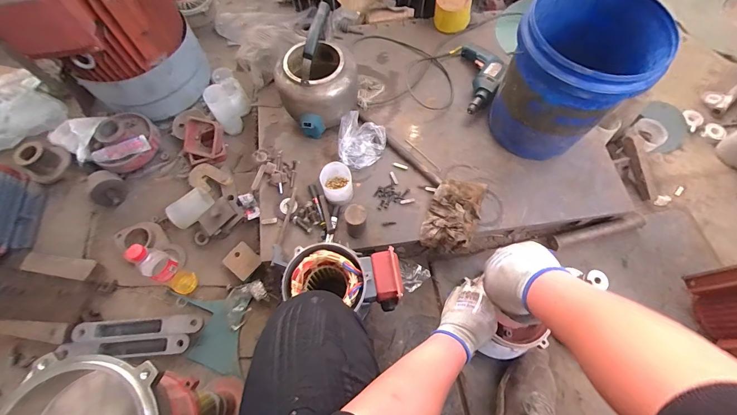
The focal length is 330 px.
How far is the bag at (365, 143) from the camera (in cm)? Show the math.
Opposite edges: (356, 110), (356, 170)
Actual span ≈ 16.2 cm
Span in pixels = 170 - 110 = 60 px
Depth = focal length * actual span / span in pixels = 330 * 16.2 / 60 = 89.1 cm
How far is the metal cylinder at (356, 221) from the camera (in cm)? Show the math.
Opposite edges: (355, 203), (355, 238)
Actual span ≈ 8.4 cm
Span in pixels = 238 - 203 = 35 px
Depth = focal length * actual span / span in pixels = 330 * 8.4 / 35 = 79.2 cm
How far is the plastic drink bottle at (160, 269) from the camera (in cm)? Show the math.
Opposite edges: (125, 249), (196, 287)
Actual span ≈ 18.7 cm
Span in pixels = sqrt((196 - 125)^2 + (287 - 249)^2) = 81 px
Depth = focal length * actual span / span in pixels = 330 * 18.7 / 81 = 76.2 cm
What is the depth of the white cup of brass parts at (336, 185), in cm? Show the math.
Opposite edges: (336, 161), (336, 204)
Actual span ≈ 10.9 cm
Span in pixels = 204 - 161 = 43 px
Depth = focal length * actual span / span in pixels = 330 * 10.9 / 43 = 83.7 cm
